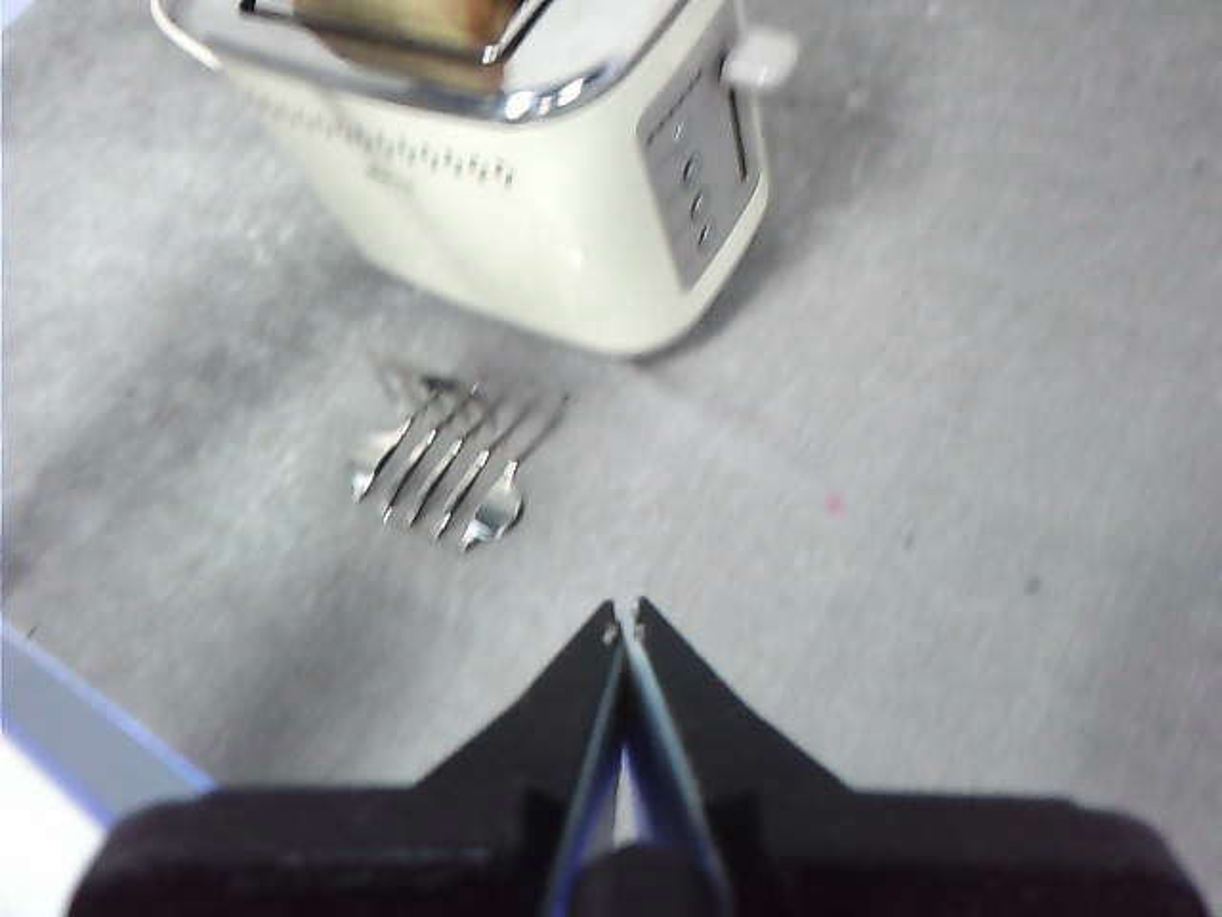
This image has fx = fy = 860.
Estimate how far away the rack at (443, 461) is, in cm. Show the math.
True size ≈ 9.1 cm
Edge pixels: (433, 533), (471, 381)
Size in the image = sqrt((471 - 433)^2 + (533 - 381)^2) = 157 px
Distance from the camera = focal length * true size / size in the image = 860 * 9.1 / 157 = 49.8 cm
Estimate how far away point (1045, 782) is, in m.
0.335
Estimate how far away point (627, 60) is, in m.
0.322
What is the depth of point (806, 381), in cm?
44.1
